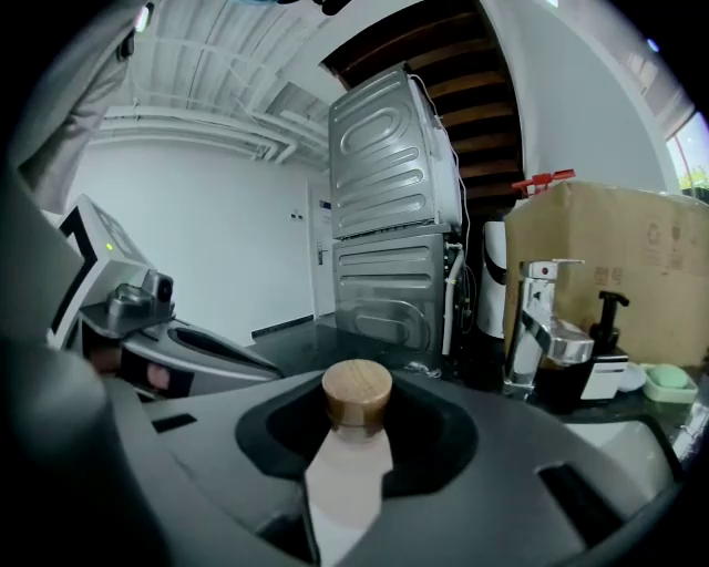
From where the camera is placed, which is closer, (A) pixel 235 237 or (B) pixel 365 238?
(B) pixel 365 238

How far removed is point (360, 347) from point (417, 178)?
1.818 feet

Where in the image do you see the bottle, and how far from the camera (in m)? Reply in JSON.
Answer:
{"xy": [357, 401], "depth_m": 0.065}

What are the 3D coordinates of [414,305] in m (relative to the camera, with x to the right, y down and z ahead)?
(0.199, 0.066, 0.568)

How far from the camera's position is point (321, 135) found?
1.523 meters

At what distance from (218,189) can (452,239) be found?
85.65 inches

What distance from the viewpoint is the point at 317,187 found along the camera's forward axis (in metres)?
2.330

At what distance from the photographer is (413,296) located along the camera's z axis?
56.6 cm

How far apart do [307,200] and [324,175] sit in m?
0.617

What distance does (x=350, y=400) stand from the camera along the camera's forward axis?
2.58 inches

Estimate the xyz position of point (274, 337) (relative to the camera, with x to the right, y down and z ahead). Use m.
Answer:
(-1.037, 0.630, 1.903)

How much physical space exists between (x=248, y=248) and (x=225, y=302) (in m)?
0.651

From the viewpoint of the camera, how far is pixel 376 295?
26.09 inches

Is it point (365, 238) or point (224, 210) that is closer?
point (365, 238)

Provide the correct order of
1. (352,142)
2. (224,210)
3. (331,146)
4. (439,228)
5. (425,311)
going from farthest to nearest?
(224,210) → (331,146) → (352,142) → (425,311) → (439,228)

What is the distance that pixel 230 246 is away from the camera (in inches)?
60.01

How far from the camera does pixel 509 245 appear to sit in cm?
46.4

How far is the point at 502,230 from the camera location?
31.30 inches
